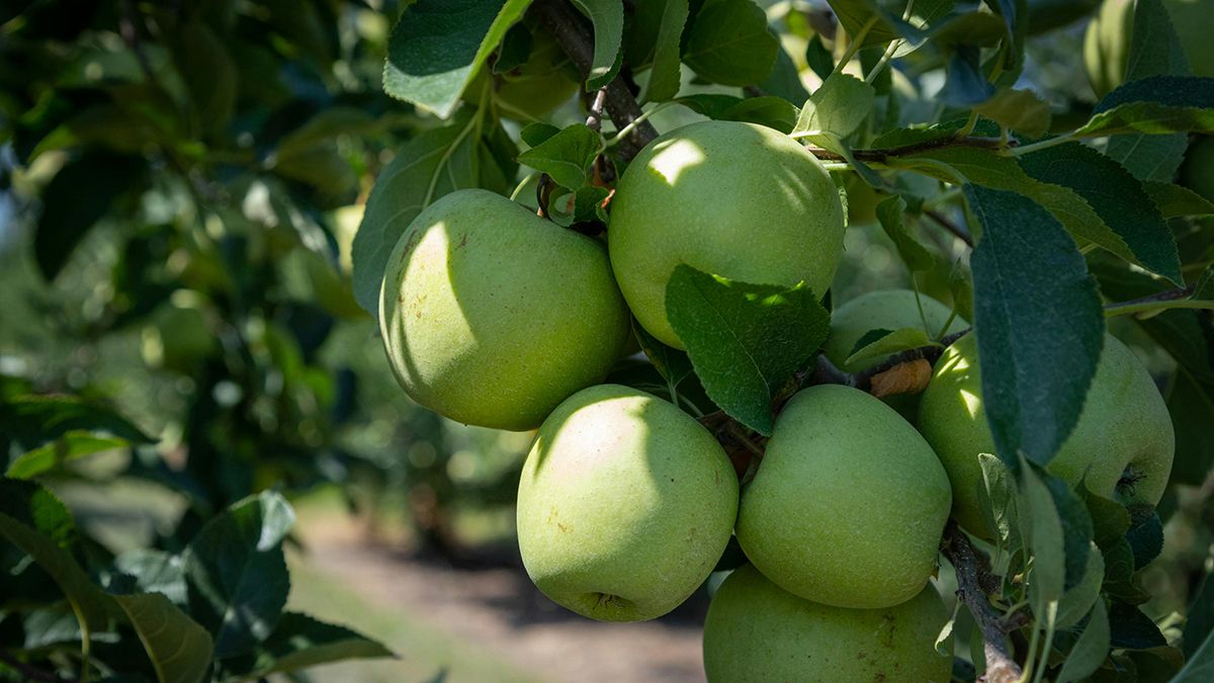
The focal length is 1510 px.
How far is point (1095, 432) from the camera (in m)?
0.476
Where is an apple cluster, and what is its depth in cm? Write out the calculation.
Position in the image: (666, 468)
Edges: (393, 261), (1151, 505)
Size in the image = √((1151 - 393)² + (505 - 261)²) = 796 px
Actual size ≈ 25.4 cm
Depth = focal length · actual size / size in the image = 1510 · 25.4 / 796 = 48.2 cm
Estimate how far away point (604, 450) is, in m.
0.465
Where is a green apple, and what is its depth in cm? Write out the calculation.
Position in the image: (1092, 448)
Edges: (919, 424), (1174, 439)
Size in the image = √((1174 - 919)² + (439 - 424)²) = 255 px
Actual size ≈ 8.3 cm
Depth = focal length · actual size / size in the image = 1510 · 8.3 / 255 = 49.1 cm
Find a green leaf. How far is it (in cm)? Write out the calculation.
Position in the image: (1020, 316)
Edges: (1018, 194), (1046, 462)
Size in the image = √((1046 - 1018)² + (462 - 194)²) = 269 px
Actual size ≈ 7.5 cm
Depth = focal length · actual size / size in the image = 1510 · 7.5 / 269 = 42.1 cm
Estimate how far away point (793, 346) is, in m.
0.488
